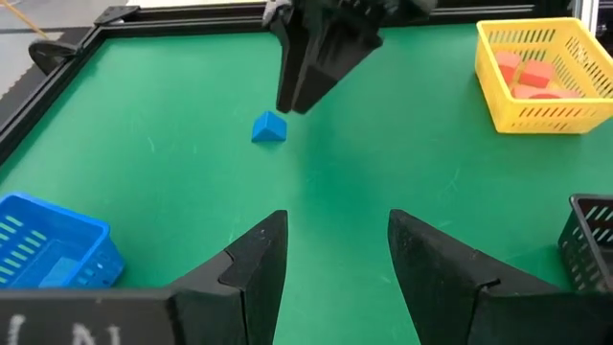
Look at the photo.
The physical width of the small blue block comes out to thirty-eight millimetres.
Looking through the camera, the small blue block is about three hundred forty-eight millimetres away.
